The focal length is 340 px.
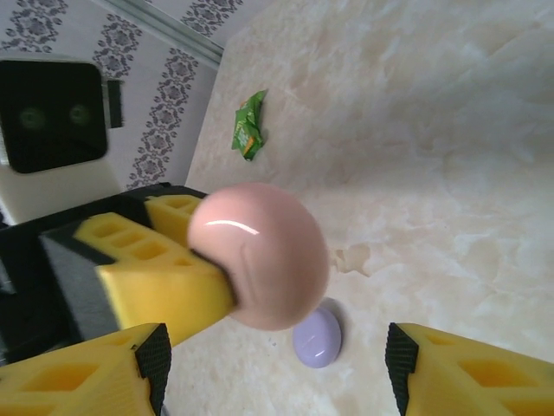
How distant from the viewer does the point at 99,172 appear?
6.19 inches

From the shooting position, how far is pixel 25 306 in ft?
0.416

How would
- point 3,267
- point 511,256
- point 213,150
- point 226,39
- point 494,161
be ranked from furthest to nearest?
point 226,39 → point 213,150 → point 494,161 → point 511,256 → point 3,267

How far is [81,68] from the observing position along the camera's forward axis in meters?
0.135

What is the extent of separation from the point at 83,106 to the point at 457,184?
0.750 ft

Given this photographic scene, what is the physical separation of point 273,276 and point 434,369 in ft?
0.152

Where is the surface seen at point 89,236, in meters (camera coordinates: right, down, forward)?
(-0.065, 0.008, 0.118)

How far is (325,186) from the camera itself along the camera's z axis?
351 millimetres

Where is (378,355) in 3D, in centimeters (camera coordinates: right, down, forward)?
(7.5, 10.6, 24.9)

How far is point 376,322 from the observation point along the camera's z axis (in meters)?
0.258

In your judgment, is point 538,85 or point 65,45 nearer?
point 538,85

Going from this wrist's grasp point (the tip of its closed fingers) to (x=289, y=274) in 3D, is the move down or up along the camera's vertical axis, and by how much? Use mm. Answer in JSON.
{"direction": "up", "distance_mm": 17}

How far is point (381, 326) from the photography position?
254 millimetres

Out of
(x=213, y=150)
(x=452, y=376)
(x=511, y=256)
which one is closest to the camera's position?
(x=452, y=376)

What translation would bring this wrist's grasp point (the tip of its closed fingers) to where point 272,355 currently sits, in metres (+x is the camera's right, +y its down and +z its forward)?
(-0.006, 0.111, 0.252)

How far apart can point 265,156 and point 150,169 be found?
0.381 meters

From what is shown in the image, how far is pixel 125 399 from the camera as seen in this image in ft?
0.225

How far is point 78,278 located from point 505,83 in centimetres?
27.1

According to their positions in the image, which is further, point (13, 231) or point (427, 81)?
point (427, 81)

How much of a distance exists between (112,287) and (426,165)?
23.6cm

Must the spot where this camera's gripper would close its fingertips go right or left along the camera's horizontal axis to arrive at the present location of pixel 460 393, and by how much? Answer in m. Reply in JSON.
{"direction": "right", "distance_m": 0.031}

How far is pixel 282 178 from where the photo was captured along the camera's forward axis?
16.62 inches

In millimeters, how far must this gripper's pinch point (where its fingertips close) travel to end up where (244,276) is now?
21

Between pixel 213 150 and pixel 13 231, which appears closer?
pixel 13 231

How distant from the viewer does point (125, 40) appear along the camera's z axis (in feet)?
2.329

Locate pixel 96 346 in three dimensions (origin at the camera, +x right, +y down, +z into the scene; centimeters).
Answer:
(-4.1, 3.0, 7.6)

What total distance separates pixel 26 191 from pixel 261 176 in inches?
13.60
